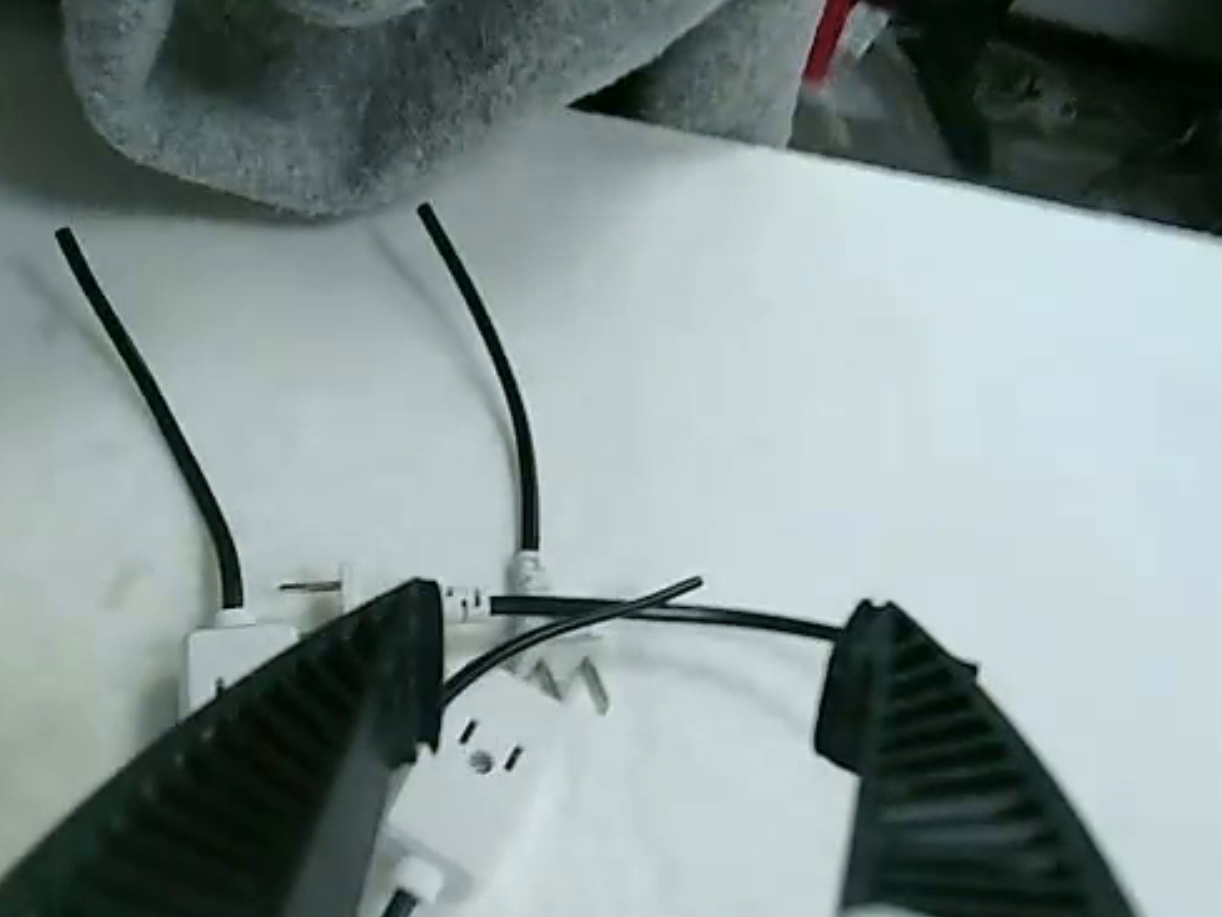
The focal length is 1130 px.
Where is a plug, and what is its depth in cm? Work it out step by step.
Location: (464, 800)
Endpoints: (417, 878), (535, 689)
Apparent size = √((535 − 417)² + (878 − 689)²) = 223 px
Physical size ≈ 5.0 cm
Distance = focal length × physical size ÷ apparent size = 1130 × 5.0 ÷ 223 = 25.3 cm
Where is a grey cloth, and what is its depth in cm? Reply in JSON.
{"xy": [254, 86], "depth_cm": 32.1}
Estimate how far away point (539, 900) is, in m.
0.26
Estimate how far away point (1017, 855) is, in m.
0.09
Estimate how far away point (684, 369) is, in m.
0.37
